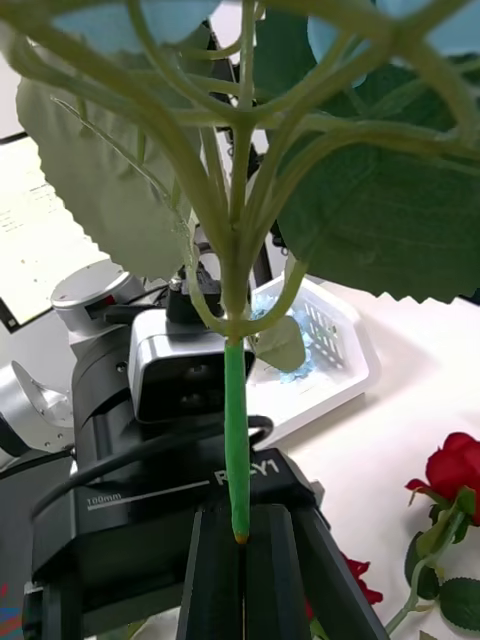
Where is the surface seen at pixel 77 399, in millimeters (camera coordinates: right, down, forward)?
(-89, 44, 222)

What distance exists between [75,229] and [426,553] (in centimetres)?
164.8

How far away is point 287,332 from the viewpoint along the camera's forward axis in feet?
1.963

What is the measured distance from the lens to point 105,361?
0.228m

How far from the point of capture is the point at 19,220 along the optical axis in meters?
1.501

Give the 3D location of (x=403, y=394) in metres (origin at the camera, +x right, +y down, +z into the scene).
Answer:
(0.222, 0.097, 0.517)

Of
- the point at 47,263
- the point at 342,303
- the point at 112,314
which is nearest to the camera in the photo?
the point at 112,314

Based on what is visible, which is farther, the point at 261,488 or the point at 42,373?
the point at 42,373

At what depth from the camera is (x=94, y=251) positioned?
5.530 ft

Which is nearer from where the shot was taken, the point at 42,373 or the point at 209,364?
the point at 209,364

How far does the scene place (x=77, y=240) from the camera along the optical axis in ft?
5.369

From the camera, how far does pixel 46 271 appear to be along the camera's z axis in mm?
1580

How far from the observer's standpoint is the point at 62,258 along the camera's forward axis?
63.40 inches

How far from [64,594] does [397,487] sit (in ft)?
1.194

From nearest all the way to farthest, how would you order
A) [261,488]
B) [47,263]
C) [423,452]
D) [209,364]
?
1. [209,364]
2. [261,488]
3. [423,452]
4. [47,263]

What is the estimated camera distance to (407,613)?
308 millimetres

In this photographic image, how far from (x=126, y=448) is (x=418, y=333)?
547 mm

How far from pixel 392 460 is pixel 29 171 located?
5.320 ft

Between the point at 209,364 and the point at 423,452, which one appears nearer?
the point at 209,364

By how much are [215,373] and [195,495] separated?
0.182 ft

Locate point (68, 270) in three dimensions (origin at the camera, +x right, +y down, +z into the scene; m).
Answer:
(-0.694, -0.213, 1.634)

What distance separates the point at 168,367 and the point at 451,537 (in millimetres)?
319

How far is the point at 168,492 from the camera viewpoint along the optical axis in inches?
6.36
